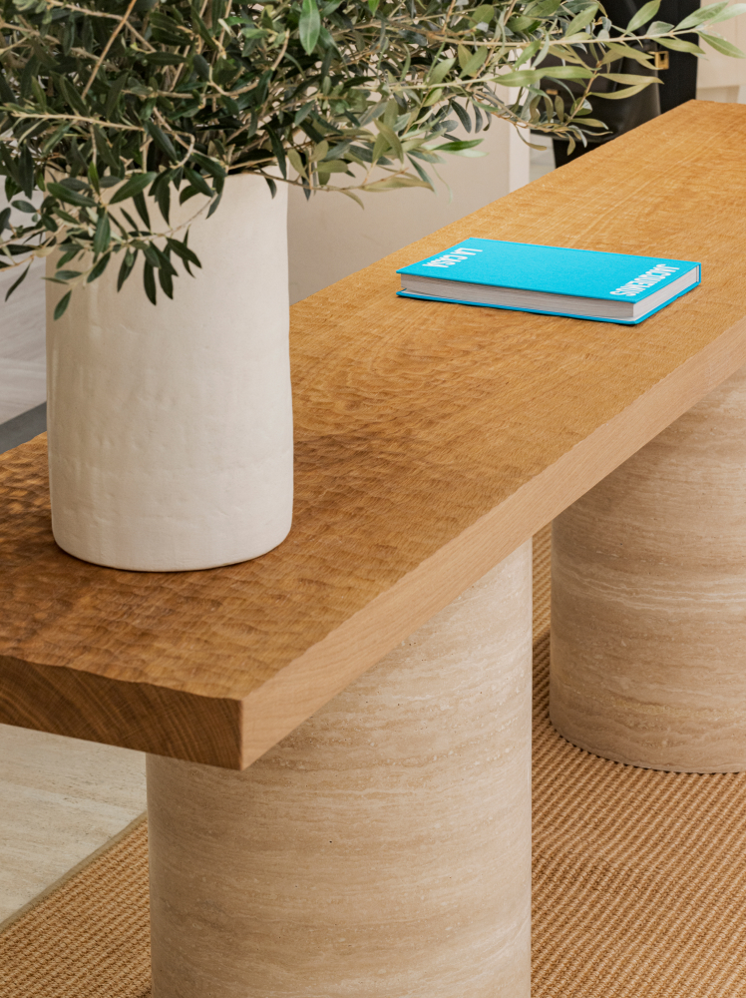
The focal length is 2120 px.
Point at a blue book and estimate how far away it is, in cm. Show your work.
Location: (552, 280)
Endpoints: (396, 271), (695, 286)
Size in the image = sqrt((695 - 396)^2 + (286 - 271)^2) = 299 px
Real size: about 31.7 cm
Depth = focal length * real size / size in the image = 2120 * 31.7 / 299 = 224.8 cm
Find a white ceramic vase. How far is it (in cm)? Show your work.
Location: (179, 399)
Endpoints: (131, 567), (244, 175)
Size in the image = sqrt((244 - 131)^2 + (567 - 175)^2) = 408 px
Real size: about 30.6 cm
Depth = focal length * real size / size in the image = 2120 * 30.6 / 408 = 159.0 cm
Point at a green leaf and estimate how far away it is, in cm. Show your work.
Location: (630, 79)
Endpoints: (600, 75), (659, 81)
Size in the image = sqrt((659 - 600)^2 + (81 - 75)^2) = 59 px
Real size: about 4.4 cm
Depth = focal length * real size / size in the image = 2120 * 4.4 / 59 = 158.1 cm
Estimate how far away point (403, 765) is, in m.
1.899
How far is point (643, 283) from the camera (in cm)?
220.4
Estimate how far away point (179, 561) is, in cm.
162.3
